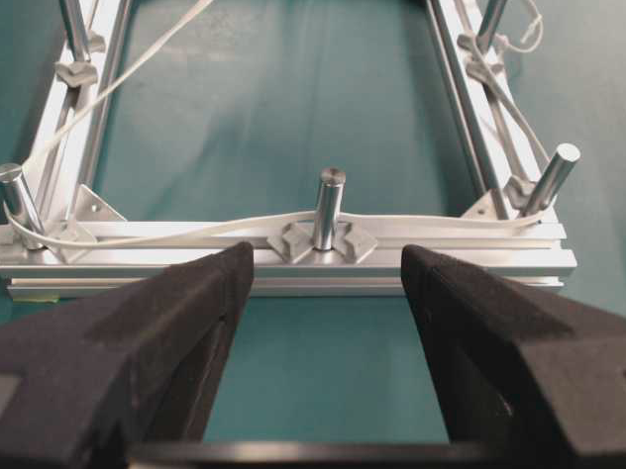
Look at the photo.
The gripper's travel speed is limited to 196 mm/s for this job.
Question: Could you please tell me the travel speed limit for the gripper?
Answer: 196 mm/s

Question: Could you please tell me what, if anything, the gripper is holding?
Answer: Nothing visible

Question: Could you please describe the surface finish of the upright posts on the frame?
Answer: The posts have a smooth, shiny metallic finish.

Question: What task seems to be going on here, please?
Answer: Routing a cord around metal posts

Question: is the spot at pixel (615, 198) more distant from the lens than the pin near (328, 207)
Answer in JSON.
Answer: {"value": true}

